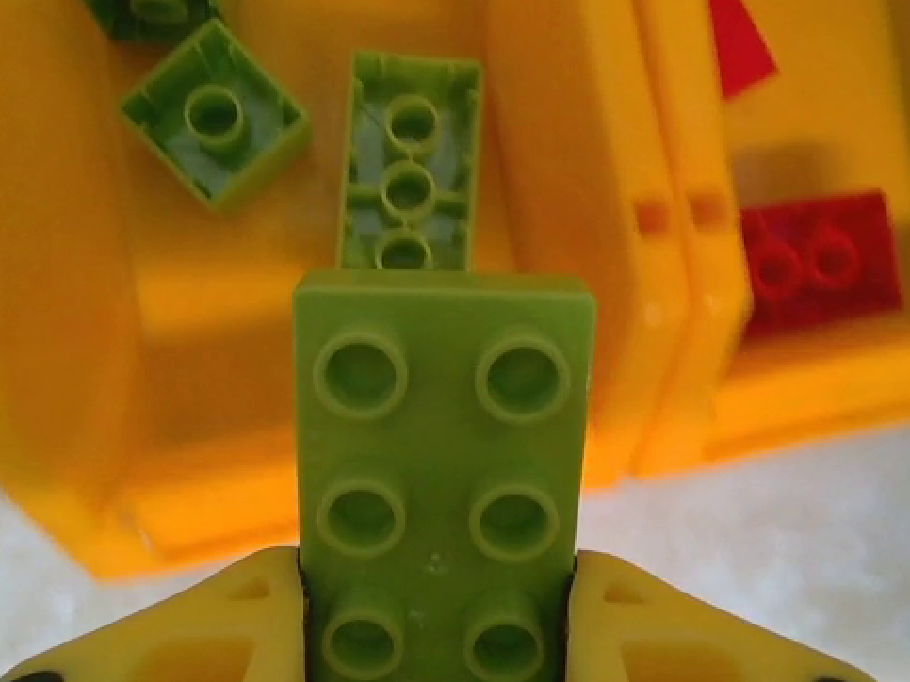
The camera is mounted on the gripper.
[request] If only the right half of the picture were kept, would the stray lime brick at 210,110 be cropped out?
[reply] yes
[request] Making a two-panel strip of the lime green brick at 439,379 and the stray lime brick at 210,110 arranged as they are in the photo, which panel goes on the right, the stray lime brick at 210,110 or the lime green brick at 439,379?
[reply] the lime green brick
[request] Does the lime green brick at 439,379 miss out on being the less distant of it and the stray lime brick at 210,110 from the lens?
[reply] no
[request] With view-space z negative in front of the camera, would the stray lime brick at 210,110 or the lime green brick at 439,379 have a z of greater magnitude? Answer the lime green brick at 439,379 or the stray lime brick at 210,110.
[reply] the stray lime brick
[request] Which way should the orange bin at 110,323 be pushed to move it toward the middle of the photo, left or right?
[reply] right
